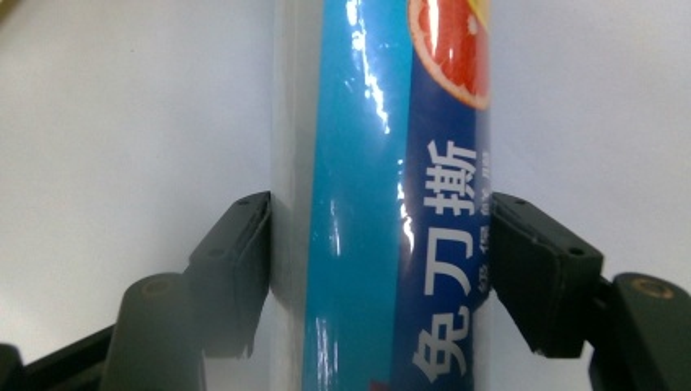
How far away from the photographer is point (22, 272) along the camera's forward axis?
0.134 m

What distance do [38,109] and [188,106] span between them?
0.058m

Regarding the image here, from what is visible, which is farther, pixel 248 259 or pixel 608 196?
pixel 608 196

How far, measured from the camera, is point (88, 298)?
0.133 m

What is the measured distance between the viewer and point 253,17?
129mm

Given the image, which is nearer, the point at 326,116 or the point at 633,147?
the point at 326,116

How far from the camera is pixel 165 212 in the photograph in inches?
5.14

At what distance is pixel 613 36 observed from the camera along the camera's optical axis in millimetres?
123

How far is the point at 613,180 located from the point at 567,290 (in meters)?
0.081

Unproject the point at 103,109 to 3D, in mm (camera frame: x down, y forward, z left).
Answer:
(-32, 131, 90)

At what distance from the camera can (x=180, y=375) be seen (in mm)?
47

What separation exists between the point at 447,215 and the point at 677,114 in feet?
0.383

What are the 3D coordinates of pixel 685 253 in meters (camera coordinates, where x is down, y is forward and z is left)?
(0.020, 0.121, -0.117)

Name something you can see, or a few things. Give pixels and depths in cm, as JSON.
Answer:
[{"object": "sleeve", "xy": [383, 245], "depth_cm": 6.1}]

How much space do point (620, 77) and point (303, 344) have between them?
13.7cm

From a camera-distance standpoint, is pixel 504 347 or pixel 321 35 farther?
pixel 504 347

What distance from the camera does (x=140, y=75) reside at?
13.0 centimetres

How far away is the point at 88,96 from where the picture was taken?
13.2 cm
